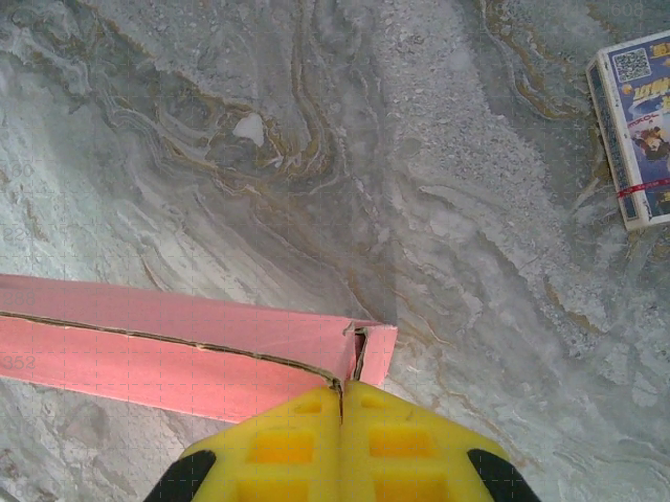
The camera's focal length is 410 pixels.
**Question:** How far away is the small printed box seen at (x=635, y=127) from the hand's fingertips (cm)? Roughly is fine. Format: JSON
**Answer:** {"value_cm": 19}

